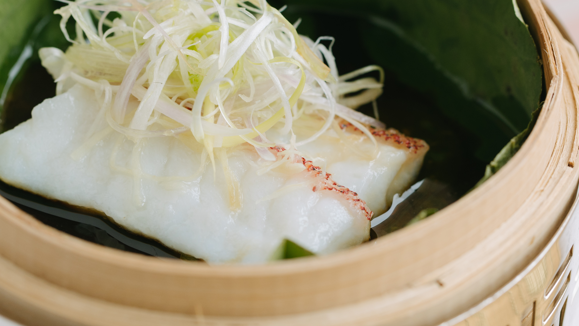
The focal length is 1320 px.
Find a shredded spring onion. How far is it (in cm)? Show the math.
Location: (203, 67)
Endpoints: (44, 48), (375, 98)
Size in pixels = sqrt((375 - 44)^2 + (98 - 48)^2) = 335 px
Physical size: about 8.9 cm
Distance = focal length * physical size / size in pixels = 1320 * 8.9 / 335 = 35.1 cm
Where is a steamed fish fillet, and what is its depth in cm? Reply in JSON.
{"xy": [203, 186], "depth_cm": 33.6}
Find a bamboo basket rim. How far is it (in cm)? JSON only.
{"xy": [246, 268], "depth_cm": 27.4}
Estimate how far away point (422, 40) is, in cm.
40.3
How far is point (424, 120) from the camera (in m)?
0.386
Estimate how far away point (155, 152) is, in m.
0.342
